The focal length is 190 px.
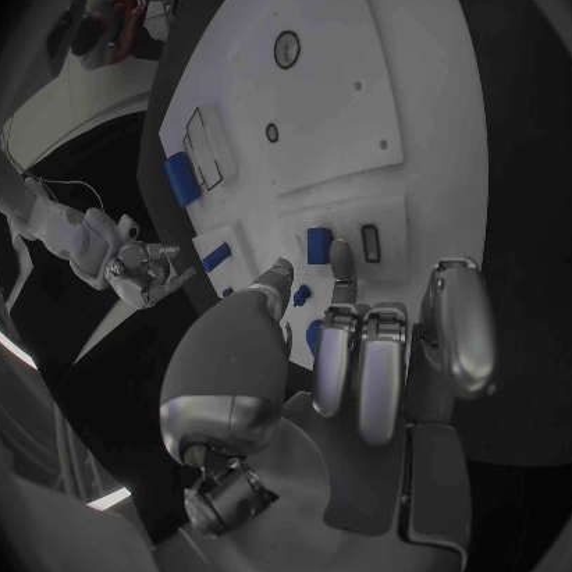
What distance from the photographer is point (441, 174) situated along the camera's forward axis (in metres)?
0.078

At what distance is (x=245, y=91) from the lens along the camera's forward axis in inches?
4.93

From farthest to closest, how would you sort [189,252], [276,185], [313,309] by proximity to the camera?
1. [189,252]
2. [313,309]
3. [276,185]

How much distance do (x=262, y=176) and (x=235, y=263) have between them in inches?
4.41

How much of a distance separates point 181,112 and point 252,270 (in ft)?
0.675

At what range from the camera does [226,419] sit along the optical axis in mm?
48

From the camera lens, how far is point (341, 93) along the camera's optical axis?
8.6cm

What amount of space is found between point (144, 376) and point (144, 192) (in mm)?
866

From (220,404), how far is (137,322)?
1318 millimetres

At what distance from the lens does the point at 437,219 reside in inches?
3.56

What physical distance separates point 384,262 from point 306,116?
0.097 metres

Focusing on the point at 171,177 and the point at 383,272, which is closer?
the point at 383,272

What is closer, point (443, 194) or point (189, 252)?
point (443, 194)

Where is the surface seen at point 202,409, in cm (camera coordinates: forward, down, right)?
(4.9, 2.9, -2.5)

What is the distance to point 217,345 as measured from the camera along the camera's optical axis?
0.199 feet

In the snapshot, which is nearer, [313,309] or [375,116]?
[375,116]

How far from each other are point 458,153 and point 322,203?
0.328 ft

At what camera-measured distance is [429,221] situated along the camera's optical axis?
0.312 ft

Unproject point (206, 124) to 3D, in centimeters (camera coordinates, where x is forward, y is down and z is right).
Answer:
(15.5, -12.7, -8.2)

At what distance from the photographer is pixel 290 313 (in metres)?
0.256

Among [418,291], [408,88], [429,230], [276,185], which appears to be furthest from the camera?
[276,185]

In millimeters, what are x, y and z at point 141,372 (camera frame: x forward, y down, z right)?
(927, 408, -885)

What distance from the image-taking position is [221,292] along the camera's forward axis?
0.342m
